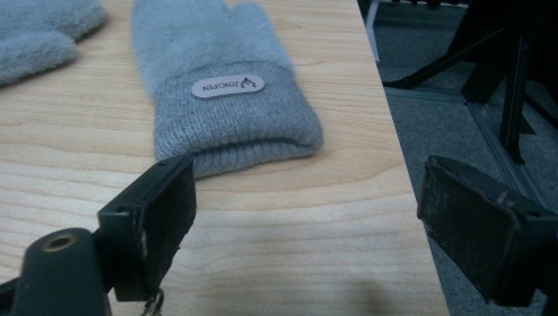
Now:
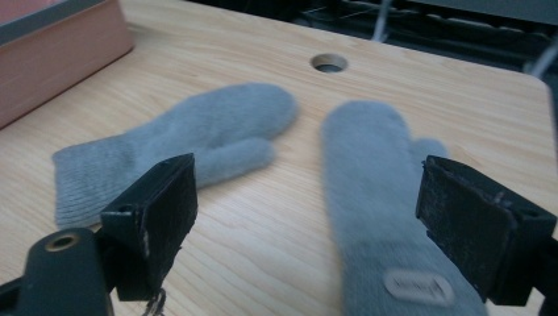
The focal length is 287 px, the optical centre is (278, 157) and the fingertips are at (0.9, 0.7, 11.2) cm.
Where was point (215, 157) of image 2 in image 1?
out of view
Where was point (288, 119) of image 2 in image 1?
[92, 16]
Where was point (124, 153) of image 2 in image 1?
out of view
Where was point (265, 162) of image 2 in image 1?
[62, 57]
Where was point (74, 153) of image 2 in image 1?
out of view
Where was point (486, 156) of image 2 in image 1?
[305, 20]
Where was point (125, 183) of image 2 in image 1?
out of view
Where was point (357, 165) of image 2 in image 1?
[160, 18]
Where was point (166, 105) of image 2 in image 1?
out of view
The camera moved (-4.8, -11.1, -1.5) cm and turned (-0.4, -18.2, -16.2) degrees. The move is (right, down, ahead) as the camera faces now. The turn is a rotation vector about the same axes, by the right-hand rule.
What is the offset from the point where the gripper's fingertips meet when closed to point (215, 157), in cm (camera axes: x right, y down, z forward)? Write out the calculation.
In image 1: out of view, so can't triangulate
Estimated depth ≈ 24.6 cm
Right of the camera = (x − centre x) × depth / focal length = (215 − 278) × 24.6 / 287 = -5.4 cm
Down from the camera = (y − centre y) × depth / focal length = (157 − 157) × 24.6 / 287 = 0.0 cm
From the fingertips = (right, down, depth) − fingertips = (-5.4, 0.0, 24.6) − (0.9, 0.7, 11.2) = (-6.3, -0.7, 13.4) cm
Between the fingers? no
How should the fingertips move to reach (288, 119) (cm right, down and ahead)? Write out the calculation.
In image 1: (92, 16)
Lens distortion: small
With the camera's turn undone = (92, 16) rotated by (0.4, 18.2, 16.2) degrees = (240, 1)
Disparity in y = 1 − 119 = -118 px
Pixels from centre = 1 − 157 = -156 px
Depth = (focal length × move down − pixels from centre × move ahead) / disparity = (287 × (-11.1) − (-156) × (-1.5)) / (-118) = (-3185.7 − 234) / (-118) = -3419.7 / (-118) = 29.0 cm
Right of the camera = (x − centre x) × depth / focal length = (288 − 278) × 29.0 / 287 = 1.0 cm
Down from the camera = (y − centre y) × depth / focal length = (119 − 157) × 29.0 / 287 = -3.8 cm
From the fingertips = (right, down, depth) − fingertips = (1.0, -3.8, 29.0) − (0.9, 0.7, 11.2) = (0.1, -4.5, 17.8) cm
Between the fingers? no
